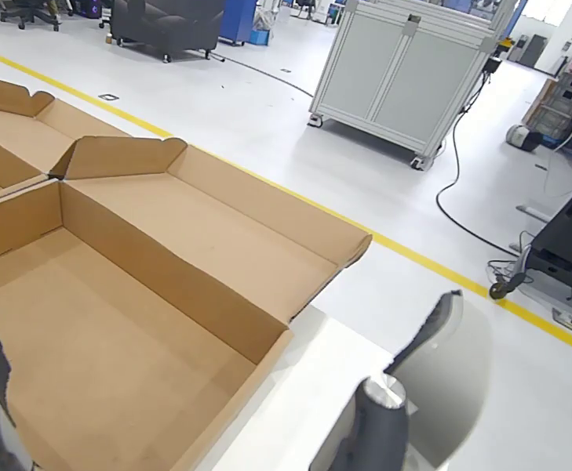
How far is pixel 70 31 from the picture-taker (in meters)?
3.53

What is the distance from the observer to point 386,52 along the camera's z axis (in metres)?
2.52

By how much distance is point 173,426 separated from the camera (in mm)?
292

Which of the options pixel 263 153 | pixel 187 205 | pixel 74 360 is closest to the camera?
pixel 74 360

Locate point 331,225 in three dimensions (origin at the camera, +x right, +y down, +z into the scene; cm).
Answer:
(6.0, -1.3, 55.5)

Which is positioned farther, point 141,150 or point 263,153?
point 263,153

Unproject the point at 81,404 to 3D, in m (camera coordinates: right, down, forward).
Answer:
(-0.170, 0.142, 0.275)

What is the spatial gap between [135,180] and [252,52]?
4.44 meters

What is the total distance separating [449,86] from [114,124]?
1.96 metres

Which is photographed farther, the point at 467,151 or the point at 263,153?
the point at 467,151

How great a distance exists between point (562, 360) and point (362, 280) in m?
0.81

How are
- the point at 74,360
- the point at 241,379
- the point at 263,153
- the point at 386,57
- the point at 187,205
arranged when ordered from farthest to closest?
the point at 386,57
the point at 263,153
the point at 187,205
the point at 241,379
the point at 74,360

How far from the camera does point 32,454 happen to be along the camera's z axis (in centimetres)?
23.1

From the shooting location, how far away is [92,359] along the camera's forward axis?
0.31 m

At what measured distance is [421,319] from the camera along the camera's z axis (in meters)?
1.50

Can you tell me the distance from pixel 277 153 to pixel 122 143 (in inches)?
75.83

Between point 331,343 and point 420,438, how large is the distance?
0.36m

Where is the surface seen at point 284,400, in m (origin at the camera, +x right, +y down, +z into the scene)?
(-0.001, 0.162, 0.361)

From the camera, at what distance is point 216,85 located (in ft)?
10.31

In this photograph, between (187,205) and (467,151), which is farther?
(467,151)

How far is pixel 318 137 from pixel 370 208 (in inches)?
34.05

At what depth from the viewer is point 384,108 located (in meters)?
2.65

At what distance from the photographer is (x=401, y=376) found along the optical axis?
3.59 inches
